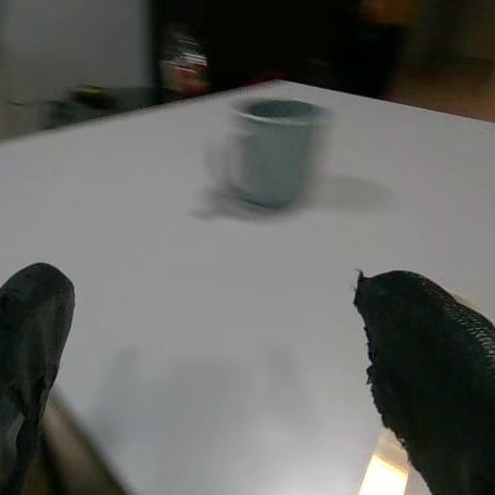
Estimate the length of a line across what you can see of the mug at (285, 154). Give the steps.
True size: about 7.6 cm
Edges: (237, 143), (316, 162)
Size in pixels = sqrt((316 - 237)^2 + (162 - 143)^2) = 81 px
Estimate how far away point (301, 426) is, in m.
0.215
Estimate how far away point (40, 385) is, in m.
0.080
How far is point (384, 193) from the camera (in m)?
0.425
